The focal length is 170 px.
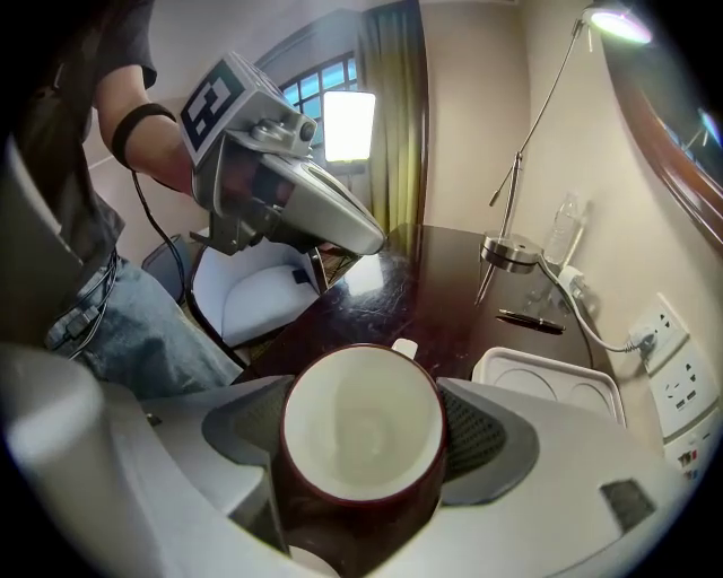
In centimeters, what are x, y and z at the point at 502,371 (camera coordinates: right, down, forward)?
(15.6, 9.0, 15.1)

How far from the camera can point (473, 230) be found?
97.6cm

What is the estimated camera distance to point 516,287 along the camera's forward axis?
289 mm

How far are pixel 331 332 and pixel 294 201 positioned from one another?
192mm

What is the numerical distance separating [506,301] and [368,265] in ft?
0.97

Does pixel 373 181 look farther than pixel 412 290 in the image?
Yes

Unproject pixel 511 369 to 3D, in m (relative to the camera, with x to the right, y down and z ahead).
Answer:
(0.170, 0.089, 0.150)

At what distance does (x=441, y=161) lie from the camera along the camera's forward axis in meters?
0.84

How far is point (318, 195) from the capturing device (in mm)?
90

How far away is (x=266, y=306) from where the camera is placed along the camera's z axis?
0.82 metres

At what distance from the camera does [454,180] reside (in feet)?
2.83

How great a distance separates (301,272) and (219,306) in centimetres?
51.8

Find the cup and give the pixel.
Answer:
(363,497)

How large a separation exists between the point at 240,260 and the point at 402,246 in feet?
3.39

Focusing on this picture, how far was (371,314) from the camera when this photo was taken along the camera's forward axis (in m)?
0.27

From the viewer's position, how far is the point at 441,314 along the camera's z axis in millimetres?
256

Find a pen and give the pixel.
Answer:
[529, 321]

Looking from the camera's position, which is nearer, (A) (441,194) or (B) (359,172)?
(A) (441,194)

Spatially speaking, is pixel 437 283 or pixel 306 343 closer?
pixel 306 343
